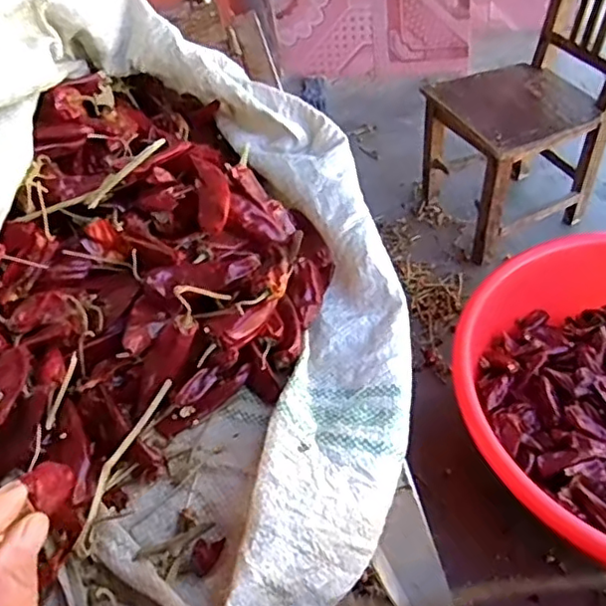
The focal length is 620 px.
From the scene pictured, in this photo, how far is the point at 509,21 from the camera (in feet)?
5.60

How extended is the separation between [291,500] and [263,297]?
0.16 meters

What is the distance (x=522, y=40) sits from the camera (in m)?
1.71

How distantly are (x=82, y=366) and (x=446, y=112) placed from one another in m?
0.93

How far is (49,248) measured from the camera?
508mm

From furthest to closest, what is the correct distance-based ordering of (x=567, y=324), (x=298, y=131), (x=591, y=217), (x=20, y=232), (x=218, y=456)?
(x=591, y=217)
(x=567, y=324)
(x=298, y=131)
(x=20, y=232)
(x=218, y=456)

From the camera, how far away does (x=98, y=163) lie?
0.58 metres

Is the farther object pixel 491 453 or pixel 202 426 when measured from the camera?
pixel 491 453

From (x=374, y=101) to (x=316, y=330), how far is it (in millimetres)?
1347

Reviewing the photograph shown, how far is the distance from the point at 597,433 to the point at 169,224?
24.80 inches

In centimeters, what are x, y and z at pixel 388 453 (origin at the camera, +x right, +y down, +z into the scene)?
(5.8, 9.8, 41.5)

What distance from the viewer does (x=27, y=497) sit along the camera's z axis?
300mm

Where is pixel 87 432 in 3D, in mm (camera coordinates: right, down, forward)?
(-145, 87, 445)

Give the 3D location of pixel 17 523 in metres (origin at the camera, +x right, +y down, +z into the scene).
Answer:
(-0.124, 0.096, 0.293)

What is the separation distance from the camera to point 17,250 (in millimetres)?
499

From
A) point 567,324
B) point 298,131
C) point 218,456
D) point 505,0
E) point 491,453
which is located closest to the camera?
point 218,456

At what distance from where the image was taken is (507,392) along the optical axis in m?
0.94

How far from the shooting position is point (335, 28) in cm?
167.5

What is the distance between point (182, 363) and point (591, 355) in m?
0.72

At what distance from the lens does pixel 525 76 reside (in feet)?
3.90

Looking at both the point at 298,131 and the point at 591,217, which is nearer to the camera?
the point at 298,131

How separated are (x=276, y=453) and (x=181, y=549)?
0.08 metres

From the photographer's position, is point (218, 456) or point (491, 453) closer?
point (218, 456)
